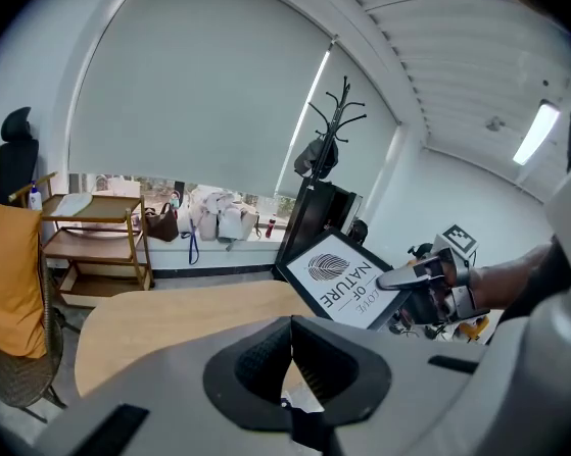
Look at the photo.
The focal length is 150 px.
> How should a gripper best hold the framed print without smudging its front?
Grip it by the frame's edges
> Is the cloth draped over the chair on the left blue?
No, it's orange
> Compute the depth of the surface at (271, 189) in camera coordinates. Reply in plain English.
Measured from the camera, the surface at (271, 189) is 1.41 m away.
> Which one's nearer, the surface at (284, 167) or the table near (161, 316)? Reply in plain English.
Weighing the surface at (284, 167) against the table near (161, 316) for camera distance, the nearer is the table near (161, 316).
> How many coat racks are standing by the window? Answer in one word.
One
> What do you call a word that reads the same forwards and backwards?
A palindrome
